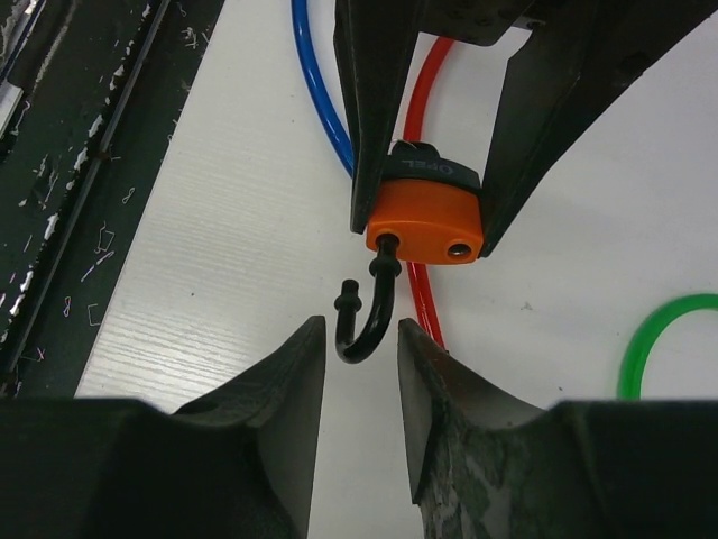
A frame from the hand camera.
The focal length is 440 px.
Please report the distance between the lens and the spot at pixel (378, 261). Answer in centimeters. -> 14.8 centimeters.
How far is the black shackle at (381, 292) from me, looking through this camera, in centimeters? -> 14.3 centimeters.
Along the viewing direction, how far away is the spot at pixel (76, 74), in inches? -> 11.1 inches.
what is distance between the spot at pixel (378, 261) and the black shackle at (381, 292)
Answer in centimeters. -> 1.2 centimeters.
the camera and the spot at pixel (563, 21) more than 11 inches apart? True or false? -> False.
